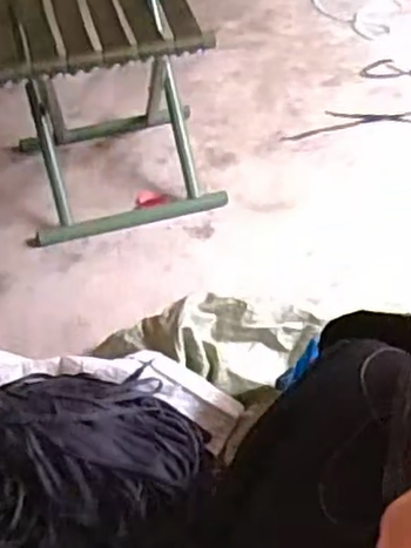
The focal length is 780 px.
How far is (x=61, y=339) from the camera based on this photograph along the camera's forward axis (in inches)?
43.51

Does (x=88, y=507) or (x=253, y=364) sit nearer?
(x=88, y=507)

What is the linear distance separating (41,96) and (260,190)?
368 millimetres

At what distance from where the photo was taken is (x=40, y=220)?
1.287 m

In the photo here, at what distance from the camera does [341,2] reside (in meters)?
1.717

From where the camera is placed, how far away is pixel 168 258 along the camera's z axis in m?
1.219

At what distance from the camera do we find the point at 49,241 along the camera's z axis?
125.3 centimetres

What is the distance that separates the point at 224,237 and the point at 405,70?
22.56 inches

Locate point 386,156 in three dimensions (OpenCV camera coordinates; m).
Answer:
(0.306, -0.197, 1.313)

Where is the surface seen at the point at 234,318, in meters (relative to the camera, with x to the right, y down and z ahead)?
(0.037, 0.057, 0.984)

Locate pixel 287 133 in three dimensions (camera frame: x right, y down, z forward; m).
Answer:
(0.148, -0.252, 1.416)

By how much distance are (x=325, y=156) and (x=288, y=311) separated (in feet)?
1.461

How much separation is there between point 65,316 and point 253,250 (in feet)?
1.001

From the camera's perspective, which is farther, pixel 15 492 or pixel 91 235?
pixel 91 235

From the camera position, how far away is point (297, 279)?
119.0 cm

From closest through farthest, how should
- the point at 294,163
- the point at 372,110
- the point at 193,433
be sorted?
the point at 193,433, the point at 294,163, the point at 372,110

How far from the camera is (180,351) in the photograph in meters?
0.955

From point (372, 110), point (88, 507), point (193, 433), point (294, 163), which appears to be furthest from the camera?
point (372, 110)

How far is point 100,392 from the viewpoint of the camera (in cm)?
93.4

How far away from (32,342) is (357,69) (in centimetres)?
86.9

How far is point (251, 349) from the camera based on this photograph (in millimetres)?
977

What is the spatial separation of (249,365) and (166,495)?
214 mm

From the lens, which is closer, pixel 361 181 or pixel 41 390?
pixel 41 390
